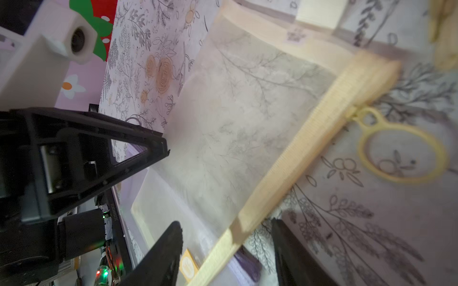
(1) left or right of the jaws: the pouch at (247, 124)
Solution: Right
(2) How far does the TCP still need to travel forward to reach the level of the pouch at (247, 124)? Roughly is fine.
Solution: About 0.04m
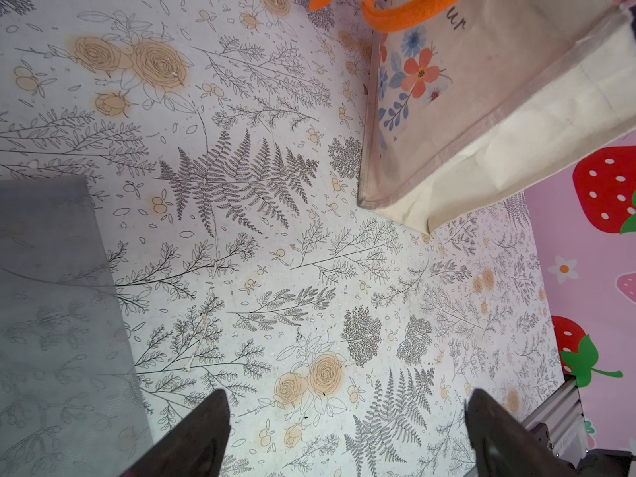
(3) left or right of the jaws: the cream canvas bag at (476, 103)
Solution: Right
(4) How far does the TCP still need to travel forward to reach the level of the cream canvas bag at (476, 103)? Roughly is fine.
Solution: About 0.19m
